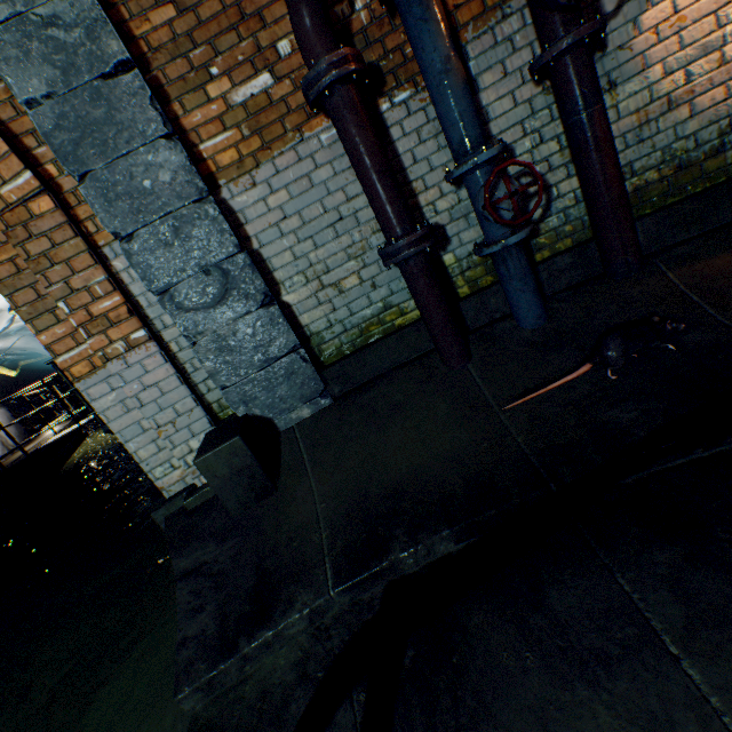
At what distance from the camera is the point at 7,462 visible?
28.3ft

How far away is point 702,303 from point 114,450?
11.2 m

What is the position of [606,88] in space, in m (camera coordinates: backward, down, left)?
(-2.26, -1.71, -1.49)

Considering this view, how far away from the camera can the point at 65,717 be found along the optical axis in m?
2.18

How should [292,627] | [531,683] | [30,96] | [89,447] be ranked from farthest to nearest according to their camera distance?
[89,447] > [30,96] > [292,627] > [531,683]

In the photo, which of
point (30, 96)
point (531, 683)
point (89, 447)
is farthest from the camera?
point (89, 447)

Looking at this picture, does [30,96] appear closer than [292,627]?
No

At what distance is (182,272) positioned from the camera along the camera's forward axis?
2.40m

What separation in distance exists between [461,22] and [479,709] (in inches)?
132

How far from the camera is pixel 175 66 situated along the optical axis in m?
2.29

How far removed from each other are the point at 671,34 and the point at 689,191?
0.89m

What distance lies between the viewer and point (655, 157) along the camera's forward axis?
235 cm

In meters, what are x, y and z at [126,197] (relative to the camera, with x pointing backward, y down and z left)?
(-2.25, -1.04, 1.47)

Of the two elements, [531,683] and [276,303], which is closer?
[531,683]

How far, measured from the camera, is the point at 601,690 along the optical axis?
41.2 inches

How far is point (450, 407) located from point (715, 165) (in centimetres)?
225

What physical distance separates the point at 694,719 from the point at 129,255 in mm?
3150

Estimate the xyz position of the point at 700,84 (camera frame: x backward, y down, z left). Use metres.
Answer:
(-2.17, -1.67, -1.98)

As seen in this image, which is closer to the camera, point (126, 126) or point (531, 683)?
point (531, 683)

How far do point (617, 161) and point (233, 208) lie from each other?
2.42m

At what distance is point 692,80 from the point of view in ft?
7.11

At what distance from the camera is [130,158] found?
2.21 m

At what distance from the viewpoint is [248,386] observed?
2.65m
